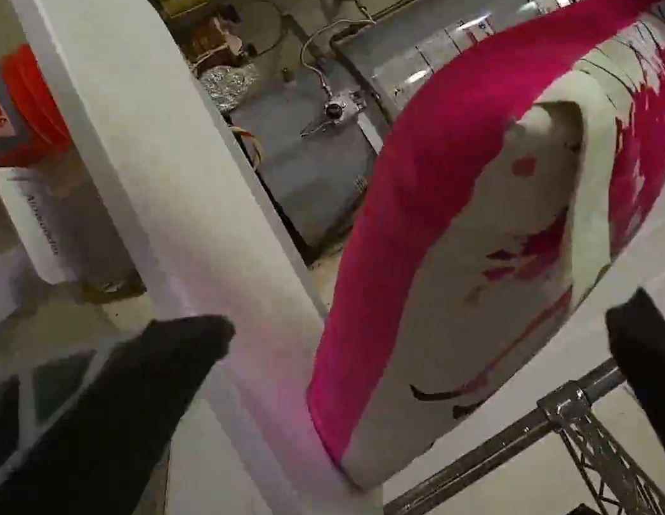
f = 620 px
| the spot at 11,177 depth (from camera) | 0.41 metres |
| larger camera distance the spot at 644,450 or the spot at 339,210 | the spot at 339,210 |
| camera range to the spot at 367,127 | 2.05 metres |
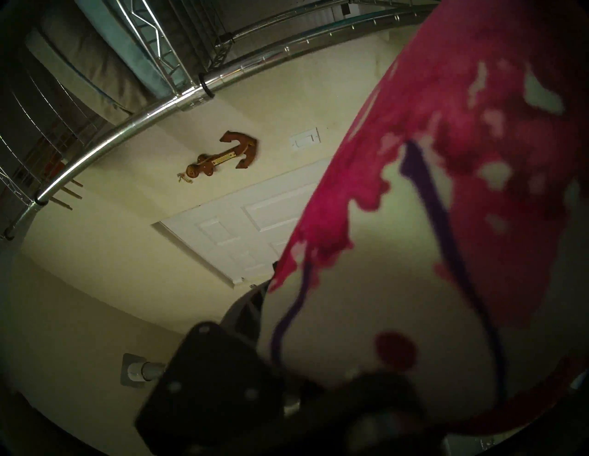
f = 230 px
| the spot at 81,270 depth (from camera) | 1.29 metres |
| larger camera distance the spot at 103,294 or the spot at 297,53 | the spot at 103,294 |
| camera range to the spot at 164,117 | 0.26 metres |
